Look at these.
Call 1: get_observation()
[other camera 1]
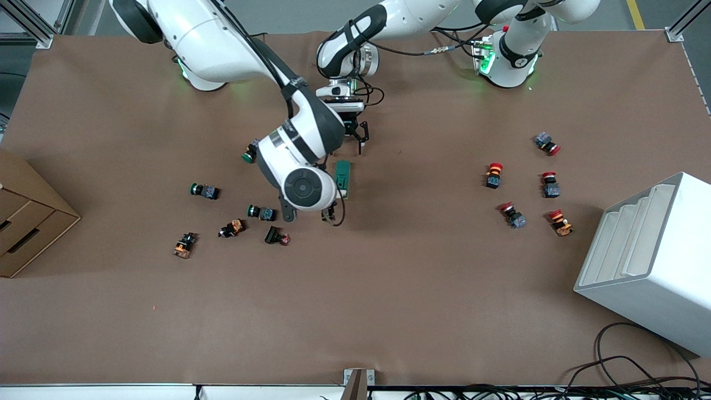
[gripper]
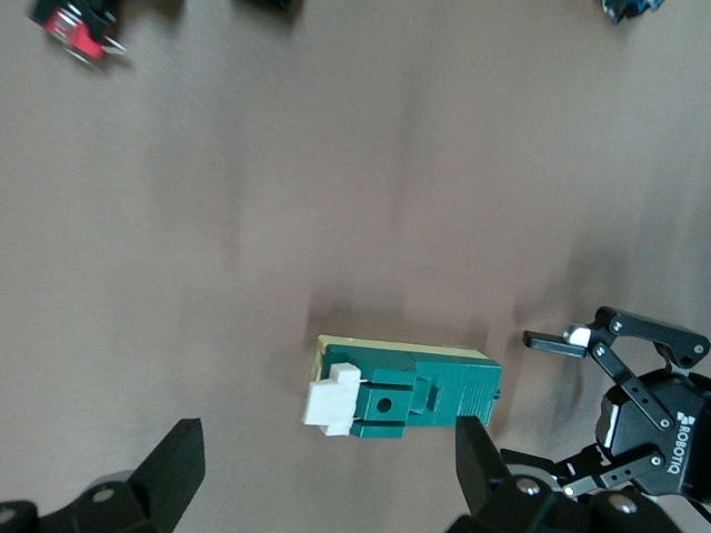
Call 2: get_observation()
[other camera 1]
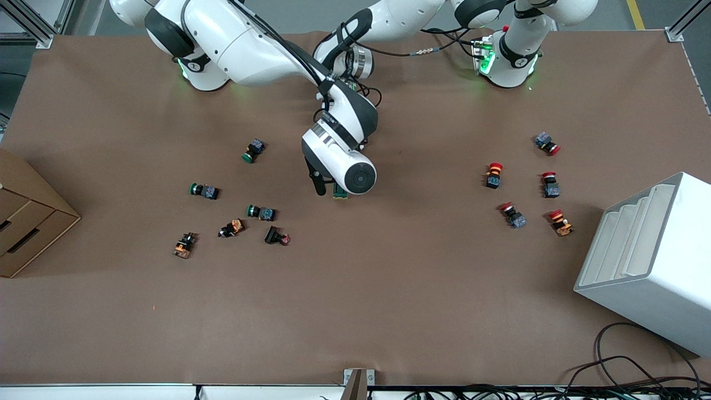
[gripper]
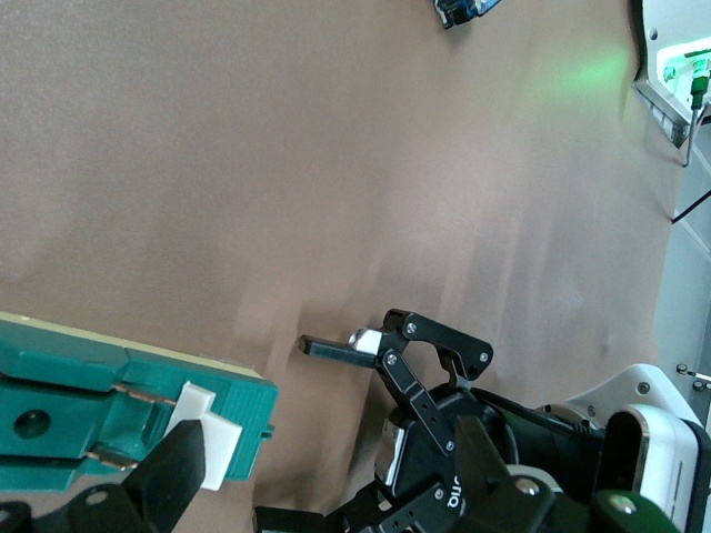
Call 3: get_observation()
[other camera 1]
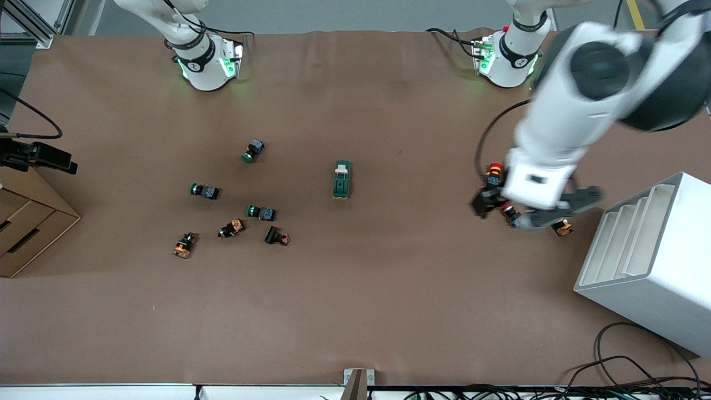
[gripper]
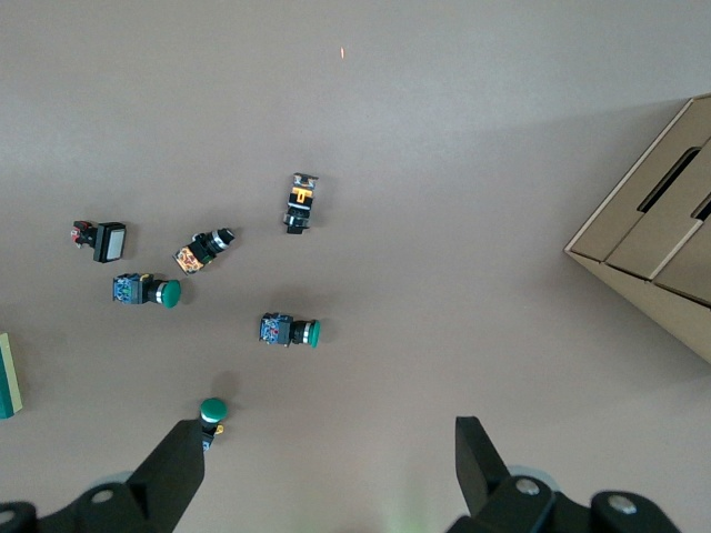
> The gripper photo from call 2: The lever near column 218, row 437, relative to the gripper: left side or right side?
Left.
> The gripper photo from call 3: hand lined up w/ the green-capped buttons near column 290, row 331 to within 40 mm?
No.
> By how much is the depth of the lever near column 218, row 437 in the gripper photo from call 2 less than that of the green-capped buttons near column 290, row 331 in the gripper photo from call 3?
415 mm.
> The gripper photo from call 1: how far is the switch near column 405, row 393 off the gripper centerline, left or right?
37 mm right.
